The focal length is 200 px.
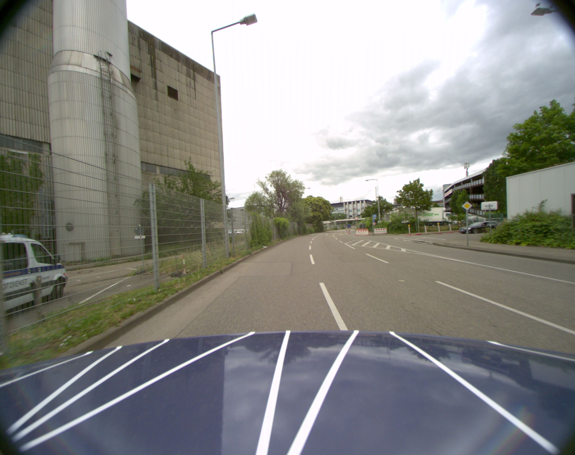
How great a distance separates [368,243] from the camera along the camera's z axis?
17.9m

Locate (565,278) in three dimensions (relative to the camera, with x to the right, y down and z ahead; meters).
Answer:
(8.30, 1.44, 6.06)

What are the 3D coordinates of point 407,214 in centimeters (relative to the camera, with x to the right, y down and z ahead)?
(1961, -249, 3329)

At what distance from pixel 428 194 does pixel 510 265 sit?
29446mm

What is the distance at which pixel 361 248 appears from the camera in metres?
14.7

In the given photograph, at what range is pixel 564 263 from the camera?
308 inches

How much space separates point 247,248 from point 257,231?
2.82 m

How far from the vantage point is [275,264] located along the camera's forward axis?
9.50 metres

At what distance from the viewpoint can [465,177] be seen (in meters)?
68.1

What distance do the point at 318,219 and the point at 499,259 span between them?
52.9m

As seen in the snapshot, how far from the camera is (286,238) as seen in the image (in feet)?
86.8

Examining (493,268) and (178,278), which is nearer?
(178,278)

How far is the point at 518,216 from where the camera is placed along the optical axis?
1303 centimetres

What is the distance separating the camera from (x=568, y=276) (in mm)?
6214

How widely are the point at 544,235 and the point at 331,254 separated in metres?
12.3

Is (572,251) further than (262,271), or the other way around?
(572,251)

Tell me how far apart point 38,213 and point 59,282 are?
27285 millimetres

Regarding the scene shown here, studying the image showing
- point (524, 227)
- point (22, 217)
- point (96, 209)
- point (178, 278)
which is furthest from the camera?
point (22, 217)

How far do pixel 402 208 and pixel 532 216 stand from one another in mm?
25215

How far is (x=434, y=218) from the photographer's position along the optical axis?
120ft

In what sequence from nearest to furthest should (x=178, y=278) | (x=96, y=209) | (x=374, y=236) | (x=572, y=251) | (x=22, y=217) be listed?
(x=178, y=278), (x=572, y=251), (x=96, y=209), (x=22, y=217), (x=374, y=236)

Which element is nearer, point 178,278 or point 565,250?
point 178,278

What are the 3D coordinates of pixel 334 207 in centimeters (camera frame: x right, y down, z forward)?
(1643, -777, 7186)
